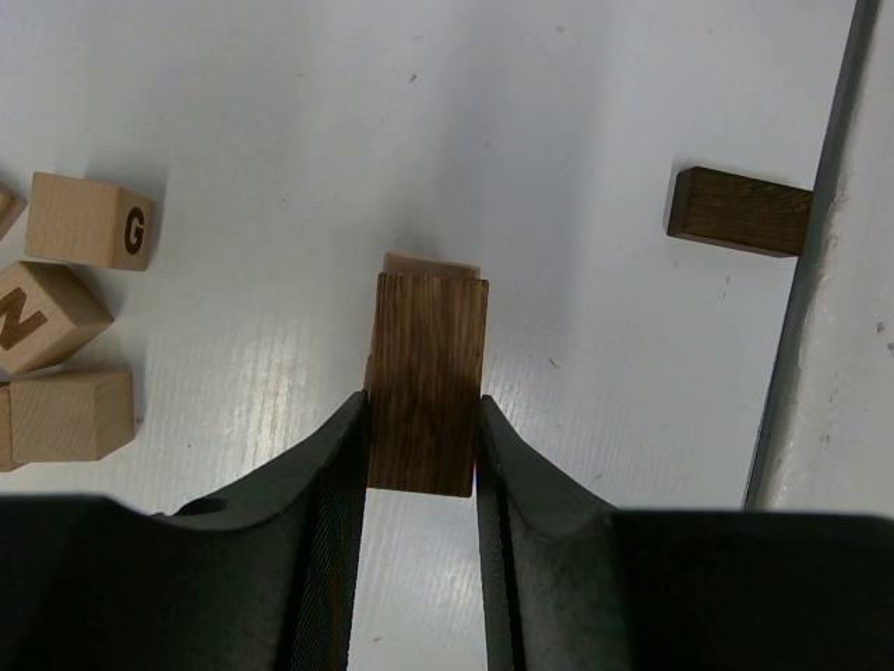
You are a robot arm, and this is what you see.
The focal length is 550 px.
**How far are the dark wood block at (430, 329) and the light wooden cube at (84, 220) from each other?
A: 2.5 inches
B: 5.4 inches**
B

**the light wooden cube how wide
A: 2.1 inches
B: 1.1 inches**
B

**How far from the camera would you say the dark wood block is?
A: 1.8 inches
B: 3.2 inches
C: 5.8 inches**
C

